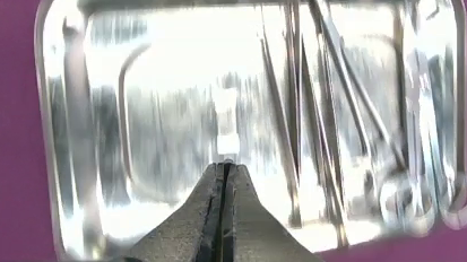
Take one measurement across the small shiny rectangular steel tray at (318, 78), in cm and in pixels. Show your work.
True size ≈ 25.0 cm
Edges: (43, 117), (464, 102)
Apparent size = sqrt((464 - 43)^2 + (117 - 102)^2) = 421 px
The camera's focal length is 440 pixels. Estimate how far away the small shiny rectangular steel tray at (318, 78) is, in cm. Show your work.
Depth = focal length * true size / apparent size = 440 * 25.0 / 421 = 26.1 cm
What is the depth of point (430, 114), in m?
0.28
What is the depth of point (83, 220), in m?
0.23
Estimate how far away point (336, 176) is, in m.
0.27
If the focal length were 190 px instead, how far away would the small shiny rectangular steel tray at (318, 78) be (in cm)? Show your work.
Depth = focal length * true size / apparent size = 190 * 25.0 / 421 = 11.3 cm
